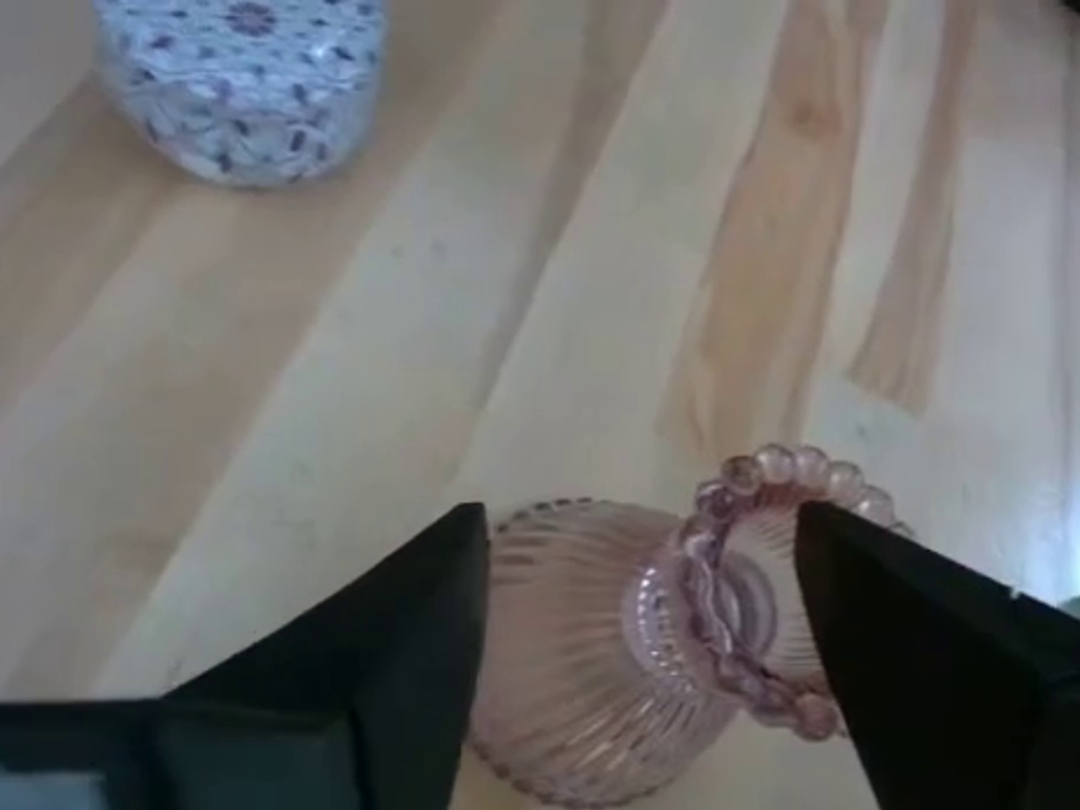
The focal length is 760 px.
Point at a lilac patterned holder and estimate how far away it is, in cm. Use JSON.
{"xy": [243, 80], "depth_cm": 15.8}
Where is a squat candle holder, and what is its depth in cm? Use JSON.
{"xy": [594, 678], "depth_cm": 14.1}
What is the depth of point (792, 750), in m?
0.186
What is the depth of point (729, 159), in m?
0.252
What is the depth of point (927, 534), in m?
0.224
